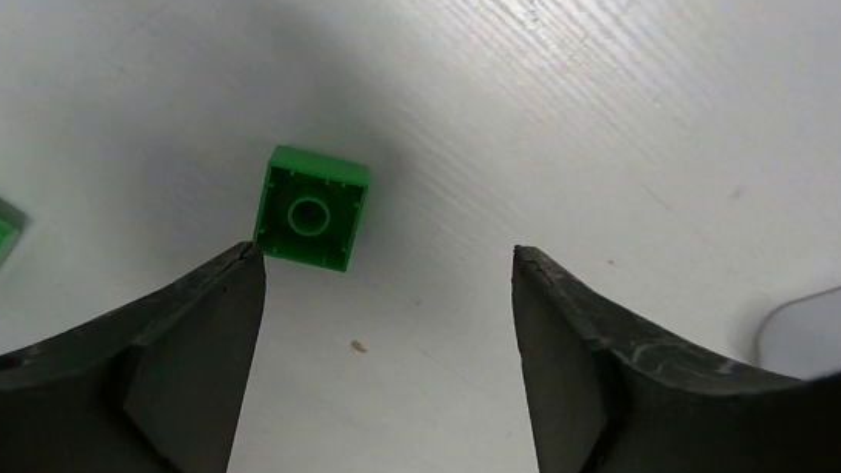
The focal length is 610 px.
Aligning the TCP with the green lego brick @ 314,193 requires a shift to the left.
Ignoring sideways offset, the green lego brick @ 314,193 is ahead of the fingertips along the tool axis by 3.7 centimetres.
